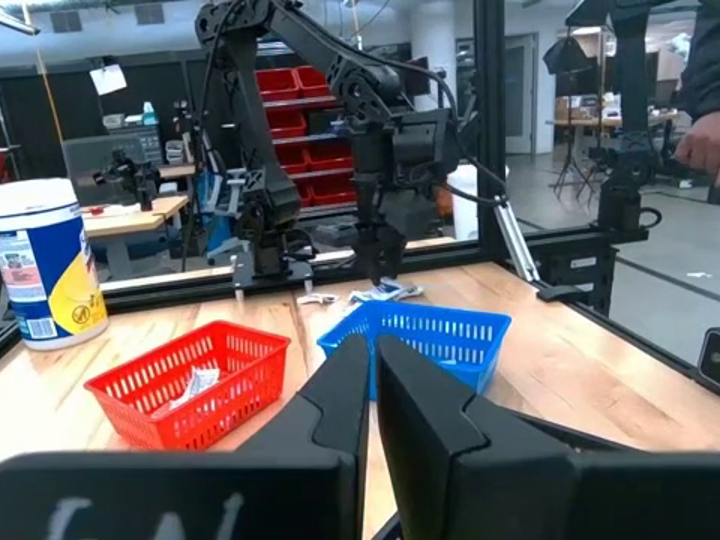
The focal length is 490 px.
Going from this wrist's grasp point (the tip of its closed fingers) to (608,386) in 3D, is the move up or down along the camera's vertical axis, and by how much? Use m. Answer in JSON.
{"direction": "down", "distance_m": 0.085}

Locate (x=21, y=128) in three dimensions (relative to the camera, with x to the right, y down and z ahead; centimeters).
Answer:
(-221.1, -92.8, 301.7)

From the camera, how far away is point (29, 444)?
0.424 metres

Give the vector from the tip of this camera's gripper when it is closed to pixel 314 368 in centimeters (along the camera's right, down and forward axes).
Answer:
(-5.3, 8.5, 40.6)

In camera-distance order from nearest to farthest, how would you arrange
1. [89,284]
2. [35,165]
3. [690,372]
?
[690,372] → [89,284] → [35,165]

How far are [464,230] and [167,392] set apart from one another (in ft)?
1.929

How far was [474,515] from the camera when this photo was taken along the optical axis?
0.055 meters

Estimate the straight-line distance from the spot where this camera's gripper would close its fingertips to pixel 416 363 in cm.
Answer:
2.3

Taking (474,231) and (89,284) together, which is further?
(474,231)

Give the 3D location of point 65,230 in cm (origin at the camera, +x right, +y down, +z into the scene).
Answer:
(-37.5, -5.1, 59.1)

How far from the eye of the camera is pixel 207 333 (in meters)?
0.501

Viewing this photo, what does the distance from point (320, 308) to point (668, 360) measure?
407 mm

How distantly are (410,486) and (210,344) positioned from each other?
45.6 cm

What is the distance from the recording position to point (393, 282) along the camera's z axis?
752mm

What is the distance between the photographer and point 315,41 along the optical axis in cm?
59.9

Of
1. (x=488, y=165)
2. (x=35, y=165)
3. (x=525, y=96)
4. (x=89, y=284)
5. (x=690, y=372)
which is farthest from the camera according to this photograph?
(x=525, y=96)

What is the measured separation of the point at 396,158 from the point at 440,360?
0.797 feet

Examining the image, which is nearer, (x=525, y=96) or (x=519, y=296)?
(x=519, y=296)

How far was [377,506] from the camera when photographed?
0.319 metres

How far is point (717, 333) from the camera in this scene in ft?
1.406

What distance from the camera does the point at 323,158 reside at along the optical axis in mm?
3164

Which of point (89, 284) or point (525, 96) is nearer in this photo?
point (89, 284)

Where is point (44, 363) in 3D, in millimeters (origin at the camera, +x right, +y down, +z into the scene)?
(-401, 119, 587)

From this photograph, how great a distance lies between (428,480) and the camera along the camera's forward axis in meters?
0.071

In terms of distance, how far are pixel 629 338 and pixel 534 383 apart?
0.478 ft

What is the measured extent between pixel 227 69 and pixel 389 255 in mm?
352

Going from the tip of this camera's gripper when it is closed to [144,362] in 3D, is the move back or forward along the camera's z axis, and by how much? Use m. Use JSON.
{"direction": "forward", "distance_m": 0.336}
